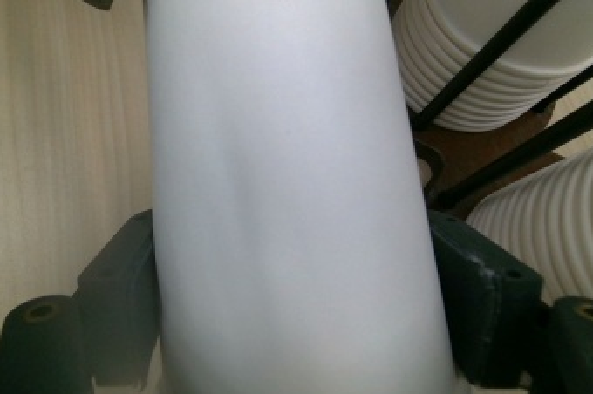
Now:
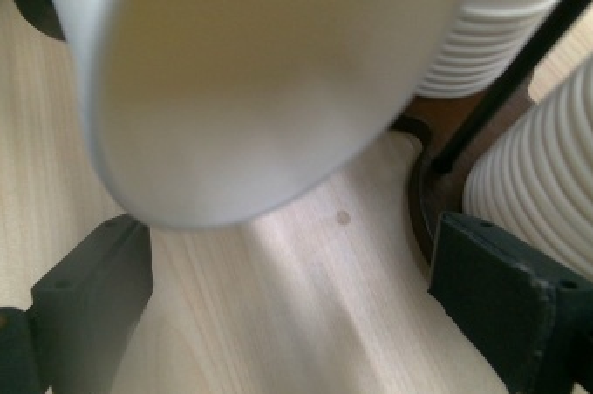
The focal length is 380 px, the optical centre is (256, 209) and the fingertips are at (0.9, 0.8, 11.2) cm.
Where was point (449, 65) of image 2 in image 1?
[473, 105]
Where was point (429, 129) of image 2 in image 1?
[442, 161]
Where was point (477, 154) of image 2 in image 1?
[483, 195]
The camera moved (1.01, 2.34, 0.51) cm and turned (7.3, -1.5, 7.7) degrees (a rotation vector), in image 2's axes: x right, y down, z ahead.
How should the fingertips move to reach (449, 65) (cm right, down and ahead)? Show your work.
In image 1: (473, 105)
Lens distortion: small
With the camera's turn undone = (473, 105) rotated by (-7.3, 1.5, -7.7) degrees = (467, 126)
Shift in y = 126 − 65 = 61 px
Pixels from centre = 126 − 209 = -83 px
Depth = (focal length × move down − pixels from centre × move ahead) / shift = (380 × 2.34 − (-83) × 0.51) / 61 = (889.2 − (-42.33)) / 61 = 931.53 / 61 = 15.3 cm
Right of the camera = (x − centre x) × depth / focal length = (449 − 256) × 15.3 / 380 = 7.8 cm
Down from the camera = (y − centre y) × depth / focal length = (65 − 209) × 15.3 / 380 = -5.8 cm
Offset = (right, down, depth) − fingertips = (7.8, -5.8, 15.3) − (0.9, 0.8, 11.2) = (6.9, -6.6, 4.1) cm
Between the fingers? no
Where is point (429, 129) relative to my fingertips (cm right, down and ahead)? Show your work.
In image 1: (442, 161)
Lens distortion: small
With the camera's turn undone = (442, 161) rotated by (-7.3, 1.5, -7.7) degrees = (447, 184)
Shift in y = 184 − 129 = 55 px
Pixels from centre = 184 − 209 = -25 px
Depth = (focal length × move down − pixels from centre × move ahead) / shift = (380 × 2.34 − (-25) × 0.51) / 55 = (889.2 − (-12.75)) / 55 = 901.95 / 55 = 16.4 cm
Right of the camera = (x − centre x) × depth / focal length = (429 − 256) × 16.4 / 380 = 7.5 cm
Down from the camera = (y − centre y) × depth / focal length = (129 − 209) × 16.4 / 380 = -3.5 cm
Offset = (right, down, depth) − fingertips = (7.5, -3.5, 16.4) − (0.9, 0.8, 11.2) = (6.6, -4.3, 5.2) cm
Between the fingers? no
